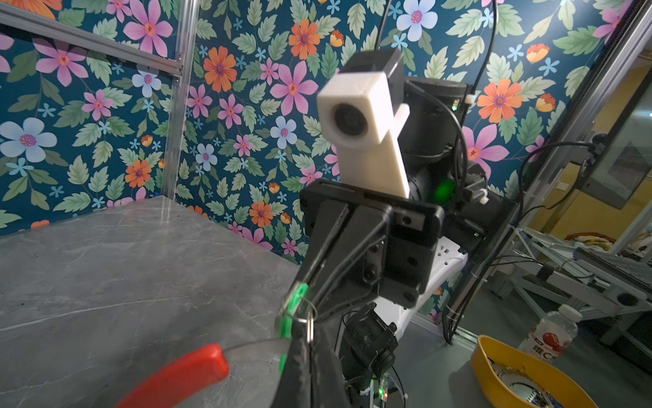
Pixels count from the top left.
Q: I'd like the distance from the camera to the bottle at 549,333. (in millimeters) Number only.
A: 650
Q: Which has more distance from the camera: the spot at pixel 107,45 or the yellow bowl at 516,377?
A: yellow bowl at 516,377
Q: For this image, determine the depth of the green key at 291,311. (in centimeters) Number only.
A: 11.6
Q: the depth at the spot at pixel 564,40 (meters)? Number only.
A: 0.519
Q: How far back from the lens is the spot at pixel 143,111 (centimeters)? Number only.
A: 66.0
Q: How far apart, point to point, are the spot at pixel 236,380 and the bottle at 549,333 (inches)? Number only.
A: 30.8
